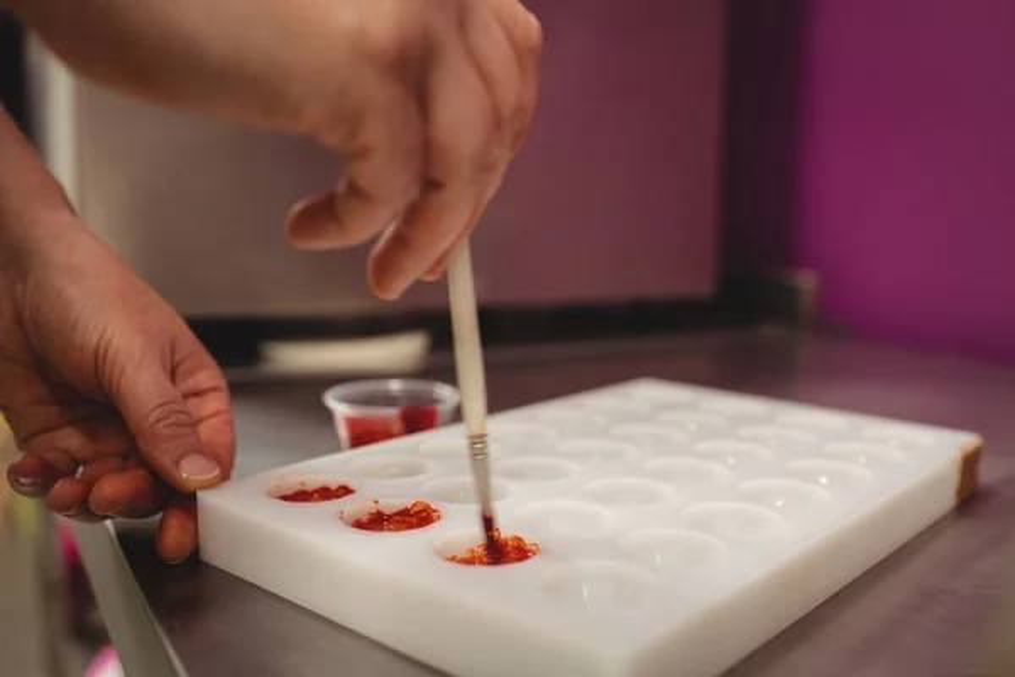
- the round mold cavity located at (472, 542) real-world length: 1.5 in
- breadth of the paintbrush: 0.3 in
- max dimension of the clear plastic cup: 2.4 in
